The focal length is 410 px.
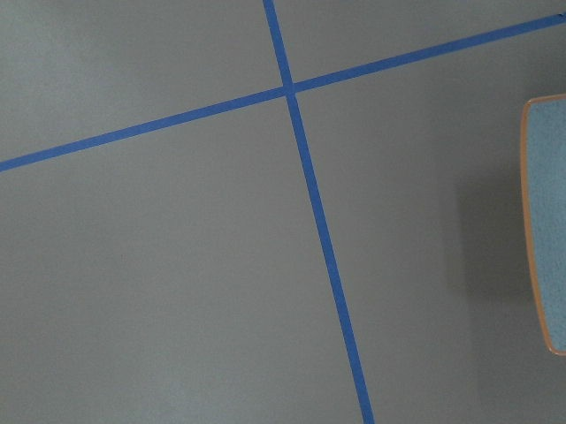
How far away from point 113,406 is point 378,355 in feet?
0.902

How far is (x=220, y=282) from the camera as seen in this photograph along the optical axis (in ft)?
1.361

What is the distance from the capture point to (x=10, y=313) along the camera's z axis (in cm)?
43.5

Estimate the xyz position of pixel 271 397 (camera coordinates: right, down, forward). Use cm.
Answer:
(-1.2, 18.2, 40.7)

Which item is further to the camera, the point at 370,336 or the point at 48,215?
the point at 48,215

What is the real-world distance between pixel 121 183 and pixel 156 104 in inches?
3.51

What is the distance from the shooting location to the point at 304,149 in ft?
1.343

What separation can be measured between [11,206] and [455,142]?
0.462 meters

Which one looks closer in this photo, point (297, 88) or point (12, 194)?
point (297, 88)

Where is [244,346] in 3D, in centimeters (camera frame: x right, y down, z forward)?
(-3.8, 13.3, 41.1)

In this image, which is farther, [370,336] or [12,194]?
[12,194]

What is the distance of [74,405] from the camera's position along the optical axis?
0.427m

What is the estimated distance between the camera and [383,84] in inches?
15.87

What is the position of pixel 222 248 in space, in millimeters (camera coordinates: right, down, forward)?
(-61, 35, 415)

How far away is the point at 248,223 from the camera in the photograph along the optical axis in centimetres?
41.3

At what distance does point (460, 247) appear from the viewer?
39.0 centimetres

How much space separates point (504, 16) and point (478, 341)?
31.3cm

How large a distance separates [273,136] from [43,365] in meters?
0.340

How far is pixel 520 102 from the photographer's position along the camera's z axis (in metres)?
0.390

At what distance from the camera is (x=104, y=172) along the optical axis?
42.8 cm

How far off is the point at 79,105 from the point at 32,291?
0.665ft
